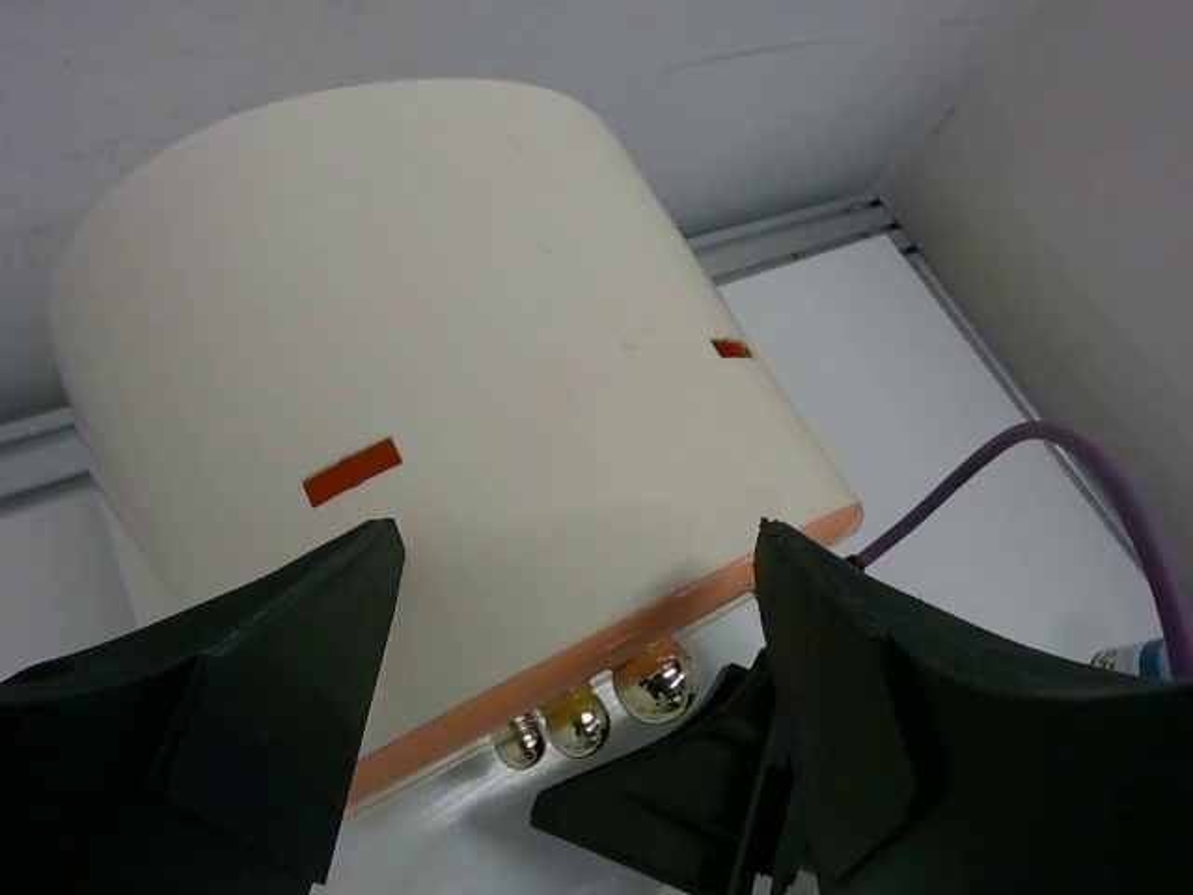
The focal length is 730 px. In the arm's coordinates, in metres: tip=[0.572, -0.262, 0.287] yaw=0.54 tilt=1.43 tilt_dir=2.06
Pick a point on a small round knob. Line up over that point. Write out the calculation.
Small round knob: at (657, 681)
Going straight down, the gripper lands at: (557, 558)
Error right in the image ≈ 0.037 m
Error up in the image ≈ -0.014 m
Image right, in the arm's axes = (cos(yaw), sin(yaw)) = (cos(0.54), sin(0.54)) = (0.858, 0.514)
Image up, in the arm's axes = (-sin(yaw), cos(yaw)) = (-0.514, 0.858)
Move = error right × image right + error up × image up = 0.037 × (0.858, 0.514) + (-0.014) × (-0.514, 0.858) = (0.039, 0.007) m
Target = tip + move = (0.572, -0.262) + (0.039, 0.007) = (0.611, -0.255) m
Distance to move = √(0.039² + 0.007²) = 0.040 m
Lined up before moving (within 0.02 m)? 0.040 ≥ 0.02, so no
